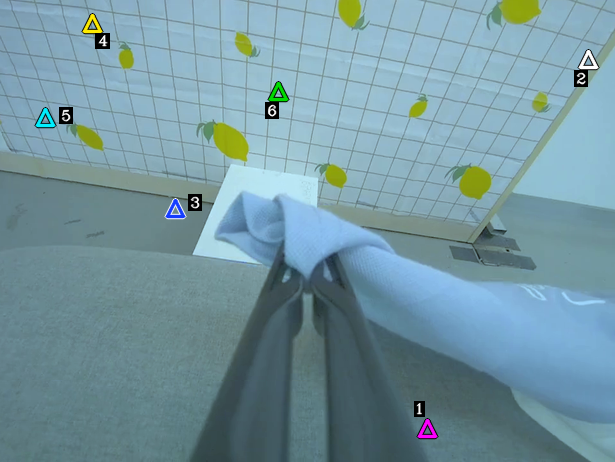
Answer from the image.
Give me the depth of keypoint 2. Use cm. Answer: 56.2
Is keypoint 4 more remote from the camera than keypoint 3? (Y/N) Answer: N
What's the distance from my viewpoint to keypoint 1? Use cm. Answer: 21.0
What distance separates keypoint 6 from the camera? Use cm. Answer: 62.6
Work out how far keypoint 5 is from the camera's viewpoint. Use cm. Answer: 68.0
